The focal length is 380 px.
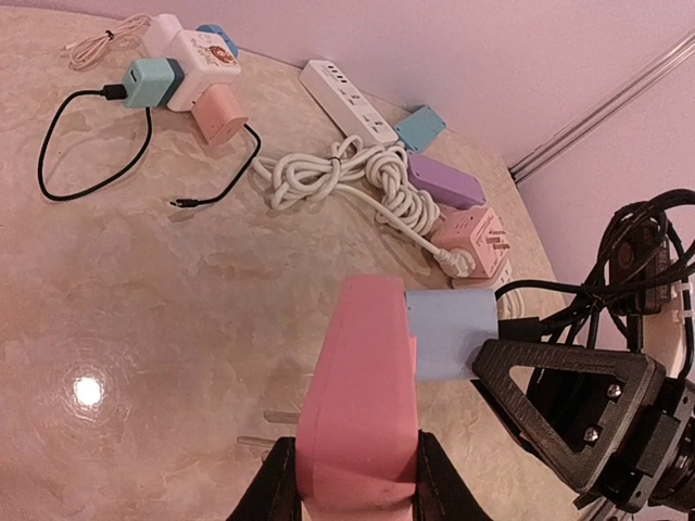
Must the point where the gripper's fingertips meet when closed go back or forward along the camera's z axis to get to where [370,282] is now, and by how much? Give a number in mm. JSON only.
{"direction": "forward", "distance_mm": 81}

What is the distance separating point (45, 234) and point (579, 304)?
34.0cm

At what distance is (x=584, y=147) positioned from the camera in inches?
27.72

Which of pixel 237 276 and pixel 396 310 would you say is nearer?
pixel 396 310

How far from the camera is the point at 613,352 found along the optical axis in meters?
0.136

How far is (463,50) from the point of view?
0.510 metres

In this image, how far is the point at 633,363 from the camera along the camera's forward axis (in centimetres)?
12.8

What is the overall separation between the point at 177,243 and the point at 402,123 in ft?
1.193

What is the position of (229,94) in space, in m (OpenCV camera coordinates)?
(-0.107, -0.150, 0.312)

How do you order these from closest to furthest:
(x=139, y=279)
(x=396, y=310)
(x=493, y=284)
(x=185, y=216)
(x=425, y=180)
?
(x=396, y=310), (x=139, y=279), (x=185, y=216), (x=493, y=284), (x=425, y=180)

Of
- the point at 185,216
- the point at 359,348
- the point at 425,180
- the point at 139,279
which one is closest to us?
the point at 359,348

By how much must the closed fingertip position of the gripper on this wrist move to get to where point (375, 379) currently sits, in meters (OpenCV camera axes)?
(0.006, -0.016, 0.014)

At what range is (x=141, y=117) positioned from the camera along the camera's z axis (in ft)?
1.017

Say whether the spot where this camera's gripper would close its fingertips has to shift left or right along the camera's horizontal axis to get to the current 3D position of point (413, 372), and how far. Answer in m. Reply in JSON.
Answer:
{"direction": "right", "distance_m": 0.018}

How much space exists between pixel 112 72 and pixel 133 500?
0.384 metres

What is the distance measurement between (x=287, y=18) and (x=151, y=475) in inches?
19.69

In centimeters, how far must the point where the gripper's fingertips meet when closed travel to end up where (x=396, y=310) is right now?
6.9

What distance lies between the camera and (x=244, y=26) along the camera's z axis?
1.359 feet

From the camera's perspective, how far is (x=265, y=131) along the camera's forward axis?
0.396 meters

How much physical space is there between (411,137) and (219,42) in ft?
0.960

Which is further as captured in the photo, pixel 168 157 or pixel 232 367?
pixel 168 157

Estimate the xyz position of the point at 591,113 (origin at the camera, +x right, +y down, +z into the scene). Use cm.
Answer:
(51.9, -31.7, 66.7)

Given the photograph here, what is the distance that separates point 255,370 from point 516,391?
19.1 cm

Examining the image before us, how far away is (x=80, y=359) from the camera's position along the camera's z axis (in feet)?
0.662

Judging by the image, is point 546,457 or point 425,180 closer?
point 546,457

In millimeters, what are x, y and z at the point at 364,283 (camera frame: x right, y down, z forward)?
(7, 10, 175)

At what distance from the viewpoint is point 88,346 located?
20.8 centimetres
